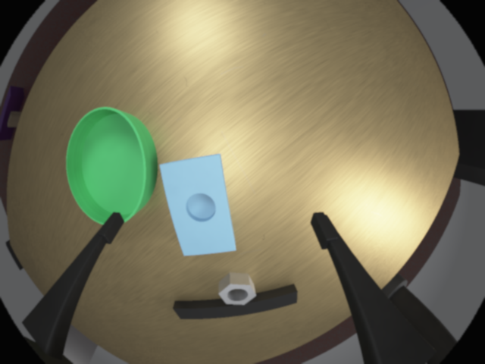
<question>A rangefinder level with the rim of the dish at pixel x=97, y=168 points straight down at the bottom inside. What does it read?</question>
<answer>2.1 cm.</answer>
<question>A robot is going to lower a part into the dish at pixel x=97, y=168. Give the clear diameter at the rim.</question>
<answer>9.3 cm.</answer>
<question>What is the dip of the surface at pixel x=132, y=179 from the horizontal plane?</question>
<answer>0°.</answer>
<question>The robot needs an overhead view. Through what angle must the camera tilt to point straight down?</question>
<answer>12°.</answer>
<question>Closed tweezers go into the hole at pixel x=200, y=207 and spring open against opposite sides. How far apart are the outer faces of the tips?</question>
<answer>2.2 cm.</answer>
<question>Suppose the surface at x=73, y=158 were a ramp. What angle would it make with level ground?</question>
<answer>89°.</answer>
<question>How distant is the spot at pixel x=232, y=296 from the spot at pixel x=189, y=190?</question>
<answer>11.8 cm.</answer>
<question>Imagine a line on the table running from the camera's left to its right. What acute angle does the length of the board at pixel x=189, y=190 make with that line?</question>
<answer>82°.</answer>
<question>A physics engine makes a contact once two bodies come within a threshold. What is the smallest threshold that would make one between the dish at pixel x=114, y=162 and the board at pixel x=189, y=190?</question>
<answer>0.9 cm.</answer>
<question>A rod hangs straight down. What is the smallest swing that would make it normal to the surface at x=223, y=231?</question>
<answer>0°.</answer>
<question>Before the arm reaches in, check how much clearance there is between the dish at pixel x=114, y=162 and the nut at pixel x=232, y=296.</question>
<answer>10.1 cm.</answer>
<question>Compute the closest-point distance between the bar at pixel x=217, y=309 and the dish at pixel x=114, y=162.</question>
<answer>11.6 cm.</answer>
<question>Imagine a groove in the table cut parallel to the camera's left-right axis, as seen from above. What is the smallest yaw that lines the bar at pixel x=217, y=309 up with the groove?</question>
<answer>10°.</answer>
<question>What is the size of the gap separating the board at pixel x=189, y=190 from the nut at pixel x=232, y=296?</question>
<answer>3.8 cm.</answer>
